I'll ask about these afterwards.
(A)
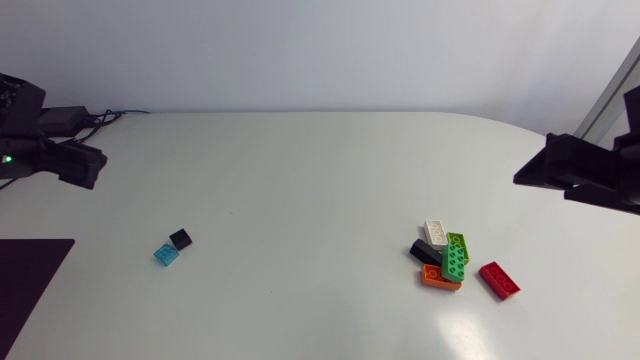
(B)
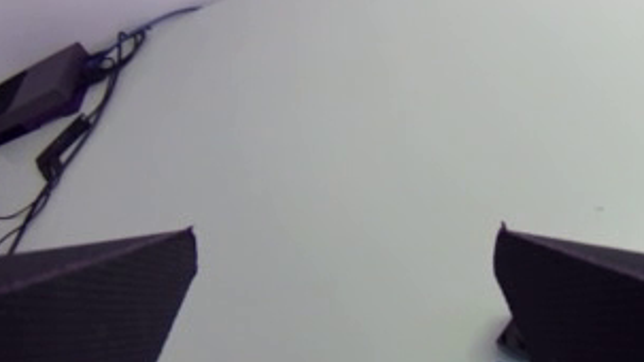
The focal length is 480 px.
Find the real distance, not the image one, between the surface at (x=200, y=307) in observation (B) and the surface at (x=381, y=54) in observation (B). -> 32.0 centimeters
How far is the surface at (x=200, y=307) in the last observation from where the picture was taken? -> 41.8 centimeters
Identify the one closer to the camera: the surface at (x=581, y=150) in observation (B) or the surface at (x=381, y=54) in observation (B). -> The surface at (x=581, y=150) in observation (B)
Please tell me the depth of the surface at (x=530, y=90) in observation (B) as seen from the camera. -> 41.5 centimeters
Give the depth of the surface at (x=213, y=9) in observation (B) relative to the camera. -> 69.6 centimeters
